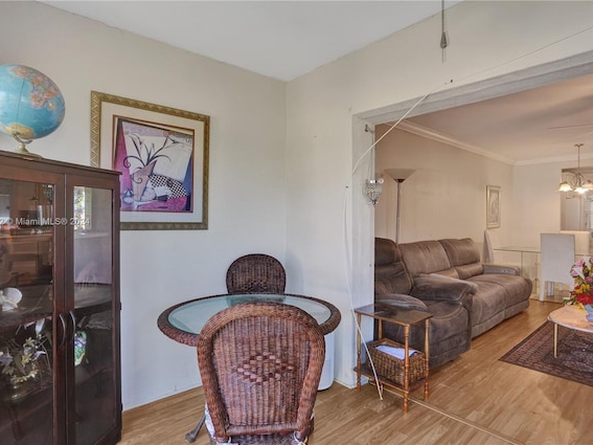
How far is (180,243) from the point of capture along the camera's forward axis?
99.7 inches

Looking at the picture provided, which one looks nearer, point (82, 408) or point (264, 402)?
point (264, 402)

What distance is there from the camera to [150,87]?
2.37 meters

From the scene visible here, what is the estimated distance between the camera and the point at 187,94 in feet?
8.40

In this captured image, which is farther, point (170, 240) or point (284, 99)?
point (284, 99)

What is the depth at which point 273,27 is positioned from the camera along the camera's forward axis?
7.46 feet

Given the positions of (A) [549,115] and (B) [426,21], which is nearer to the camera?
(B) [426,21]

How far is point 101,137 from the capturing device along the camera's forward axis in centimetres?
217

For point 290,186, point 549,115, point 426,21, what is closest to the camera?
point 426,21

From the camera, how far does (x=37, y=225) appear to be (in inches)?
60.0

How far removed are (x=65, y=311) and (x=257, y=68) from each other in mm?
2255

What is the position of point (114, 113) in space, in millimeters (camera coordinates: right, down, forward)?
(-1176, -702, 2216)

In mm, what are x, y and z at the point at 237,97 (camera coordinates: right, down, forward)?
(-485, -1026, 2849)

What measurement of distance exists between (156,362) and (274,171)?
5.87ft

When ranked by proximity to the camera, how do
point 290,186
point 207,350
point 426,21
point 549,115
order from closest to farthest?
point 207,350 < point 426,21 < point 290,186 < point 549,115

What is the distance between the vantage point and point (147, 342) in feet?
7.81

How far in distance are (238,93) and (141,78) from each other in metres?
0.78

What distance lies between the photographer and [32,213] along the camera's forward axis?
150 cm

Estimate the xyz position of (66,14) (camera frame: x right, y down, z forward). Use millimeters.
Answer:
(-1374, -1241, 2043)

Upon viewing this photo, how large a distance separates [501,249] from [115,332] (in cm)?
630

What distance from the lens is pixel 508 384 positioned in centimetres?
274

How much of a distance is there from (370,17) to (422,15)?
309 millimetres

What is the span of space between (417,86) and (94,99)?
2028mm
